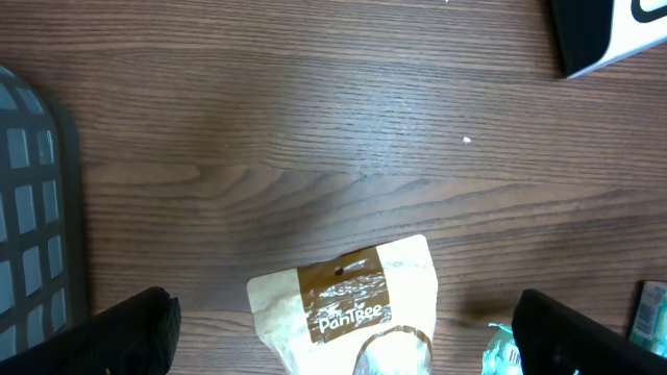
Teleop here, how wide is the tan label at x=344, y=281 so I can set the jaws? 69 mm
